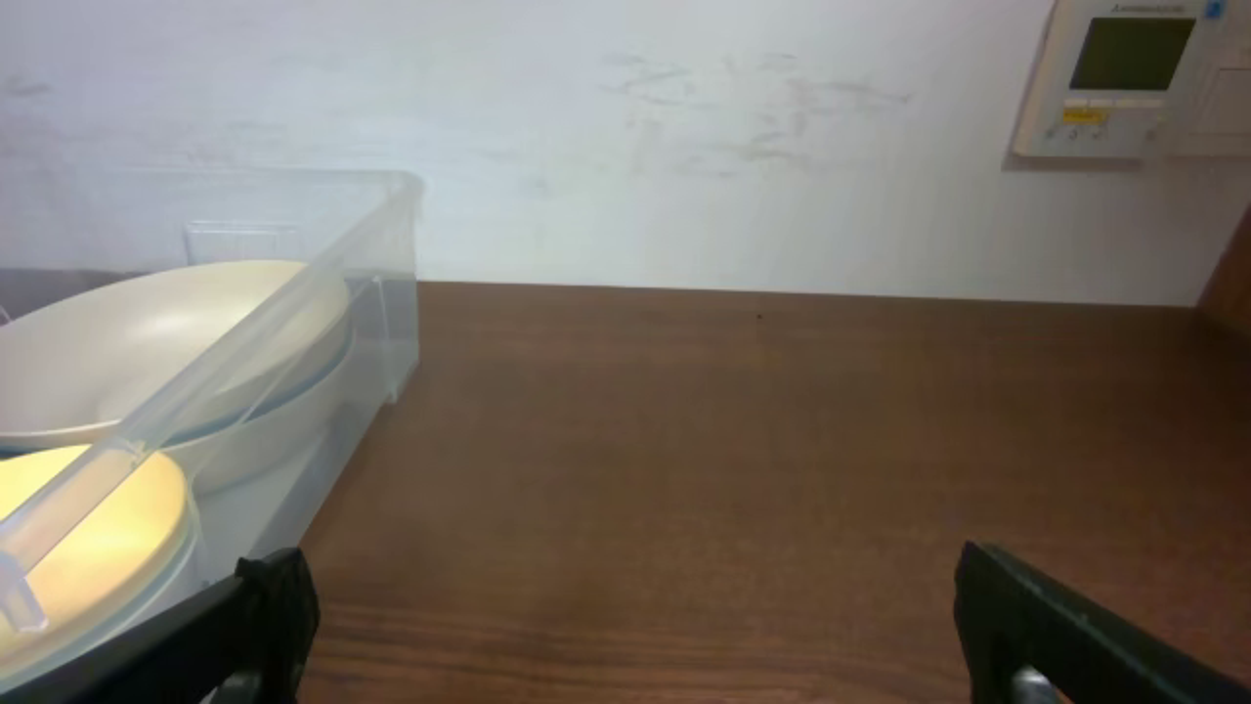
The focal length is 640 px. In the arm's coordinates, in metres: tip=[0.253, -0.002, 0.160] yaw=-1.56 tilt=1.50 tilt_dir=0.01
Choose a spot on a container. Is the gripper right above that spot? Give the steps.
Container: at (255, 409)
Where the gripper would land: below the image
Error right in the image: about -0.169 m
Error up in the image: about 0.176 m
Image right, in the arm's axes = (cos(yaw), sin(yaw)) = (cos(-1.56), sin(-1.56)) = (0.011, -1.000)
Image up, in the arm's axes = (-sin(yaw), cos(yaw)) = (1.000, 0.011)
Move = error right * image right + error up * image up = -0.169 * (0.011, -1.000) + 0.176 * (1.000, 0.011) = (0.174, 0.171) m
Target = tip + move = (0.253, -0.002) + (0.174, 0.171) = (0.427, 0.169) m
Distance to move = sqrt(0.174^2 + 0.171^2) = 0.244 m
Lined up (within 0.02 m)? 0.244 >= 0.02, so no
